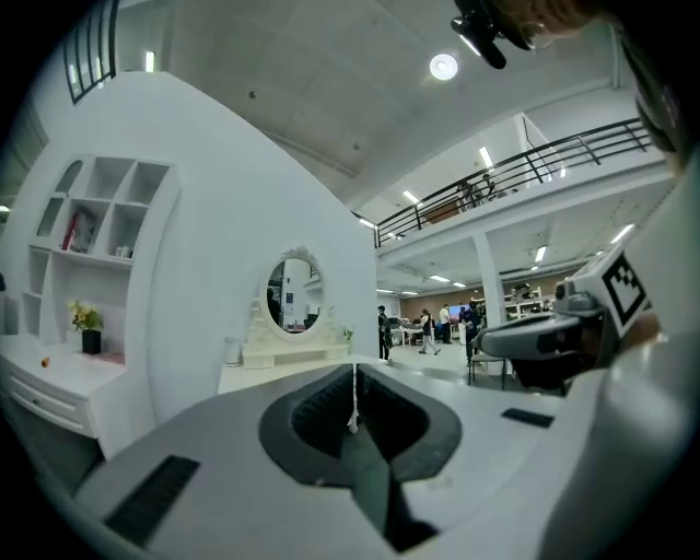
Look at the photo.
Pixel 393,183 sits 435.3 centimeters from the camera.
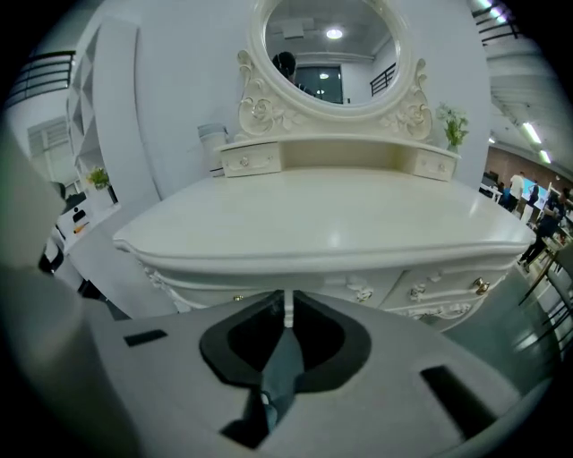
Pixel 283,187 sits 23.7 centimeters from the camera.
